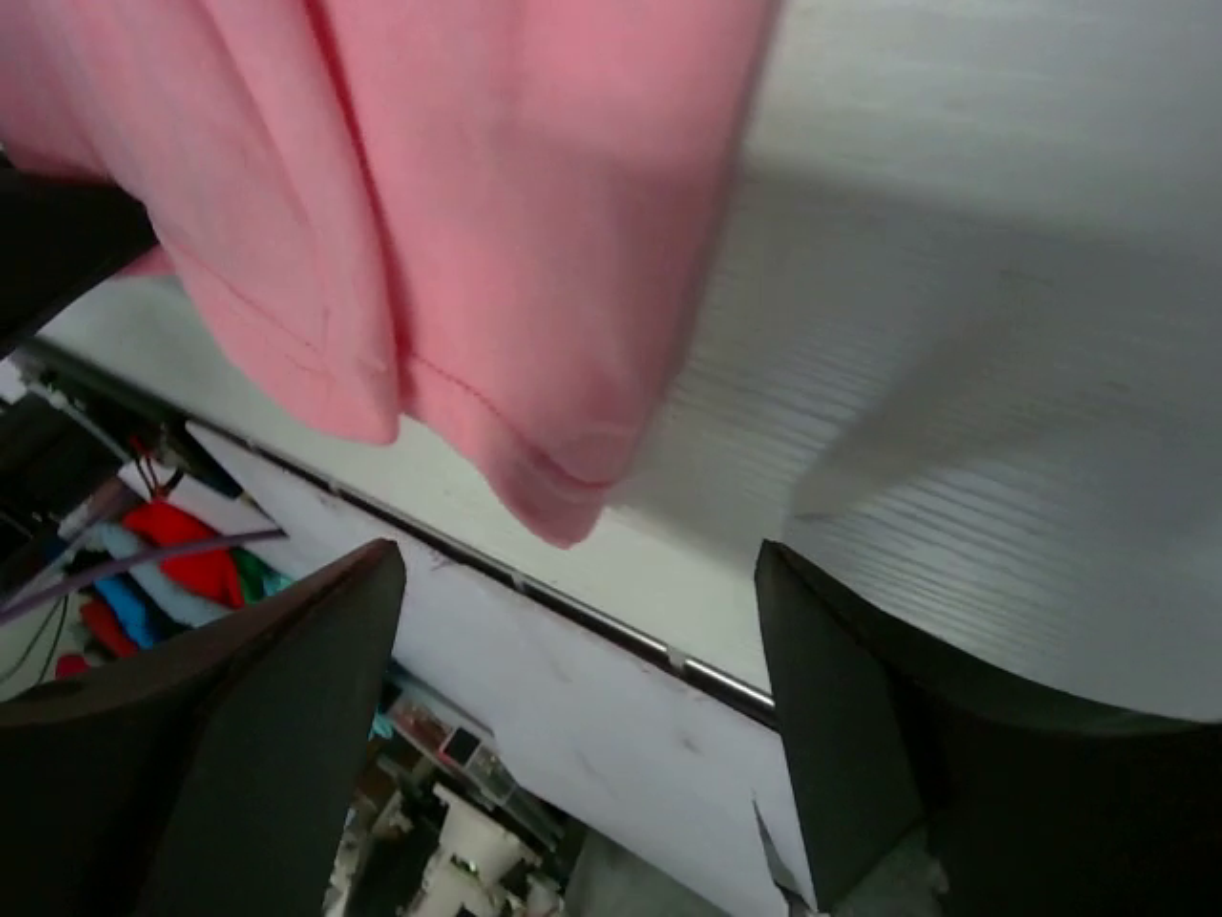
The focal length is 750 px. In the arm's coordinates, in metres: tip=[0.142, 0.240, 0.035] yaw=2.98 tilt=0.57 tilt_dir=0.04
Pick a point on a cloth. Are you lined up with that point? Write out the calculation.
Cloth: pixel (440, 211)
Where the gripper would land: (639, 472)
Error right in the image ~ -0.042 m
Error up in the image ~ 0.050 m
Image right, in the arm's axes = (cos(yaw), sin(yaw)) = (cos(2.98), sin(2.98)) = (-0.987, 0.161)
Image up, in the arm's axes = (-sin(yaw), cos(yaw)) = (-0.161, -0.987)
Move = error right * image right + error up * image up = -0.042 * (-0.987, 0.161) + 0.050 * (-0.161, -0.987) = (0.033, -0.056) m
Target = tip + move = (0.142, 0.240) + (0.033, -0.056) = (0.175, 0.184) m
Distance to move = sqrt(0.033**2 + (-0.056)**2) = 0.065 m
Lined up (within 0.02 m)? 0.065 >= 0.02, so no
